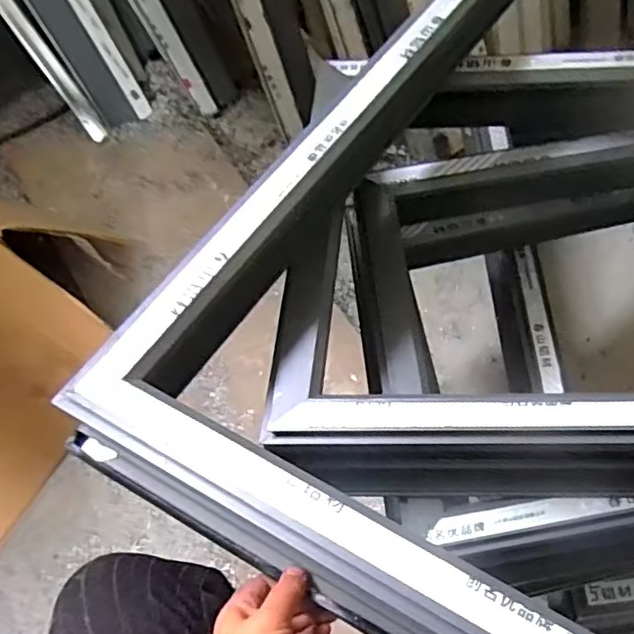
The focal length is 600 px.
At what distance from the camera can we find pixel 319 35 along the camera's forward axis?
1425mm

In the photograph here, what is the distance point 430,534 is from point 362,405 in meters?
0.13

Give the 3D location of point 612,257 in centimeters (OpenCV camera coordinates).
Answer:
(56.6, -11.1, 111.2)

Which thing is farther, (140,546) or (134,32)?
(134,32)

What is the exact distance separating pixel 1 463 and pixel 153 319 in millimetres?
734

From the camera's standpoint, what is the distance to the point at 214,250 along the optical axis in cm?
56.2

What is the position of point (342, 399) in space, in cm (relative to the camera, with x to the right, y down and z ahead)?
(2.6, 7.6, 53.1)

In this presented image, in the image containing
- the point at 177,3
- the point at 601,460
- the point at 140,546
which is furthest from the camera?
the point at 177,3

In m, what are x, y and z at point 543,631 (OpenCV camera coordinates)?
(0.134, 0.188, 0.311)

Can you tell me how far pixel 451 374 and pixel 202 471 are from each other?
2.337ft

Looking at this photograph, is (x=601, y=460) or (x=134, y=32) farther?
(x=134, y=32)

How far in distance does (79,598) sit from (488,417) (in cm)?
35.5

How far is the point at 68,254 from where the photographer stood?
54.00 inches

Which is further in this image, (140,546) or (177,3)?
(177,3)

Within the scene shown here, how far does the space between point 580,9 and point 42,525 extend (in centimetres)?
143.9

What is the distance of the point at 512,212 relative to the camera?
821 millimetres

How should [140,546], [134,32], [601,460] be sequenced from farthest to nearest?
[134,32]
[140,546]
[601,460]

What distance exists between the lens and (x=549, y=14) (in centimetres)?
138.3

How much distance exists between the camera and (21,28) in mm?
1496

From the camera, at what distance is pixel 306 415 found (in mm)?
534

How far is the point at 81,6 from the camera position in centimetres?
144.3

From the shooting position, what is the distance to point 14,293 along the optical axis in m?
1.11

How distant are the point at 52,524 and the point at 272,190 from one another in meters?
0.76
